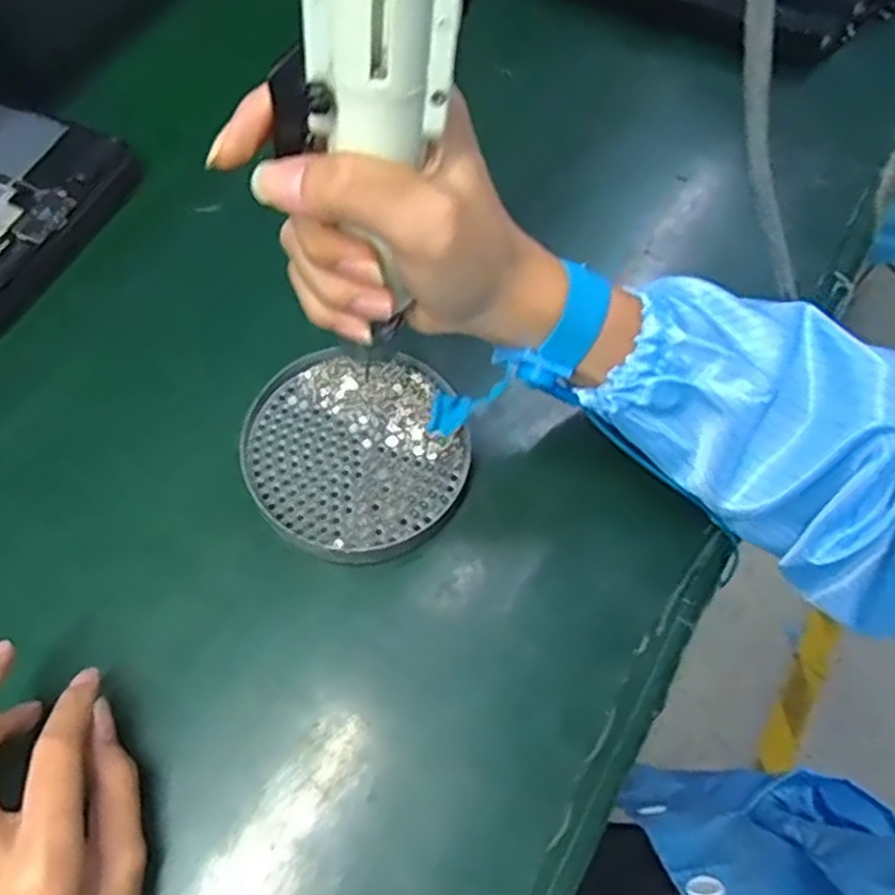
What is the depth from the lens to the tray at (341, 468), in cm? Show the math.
Edges: (238, 454), (472, 454)
Actual size across the line of sight ≈ 12.1 cm
Size in the image = 472 - 238 = 234 px
Focal length ≈ 780 px
Depth = focal length × actual size / size in the image = 780 × 12.1 / 234 = 40.3 cm
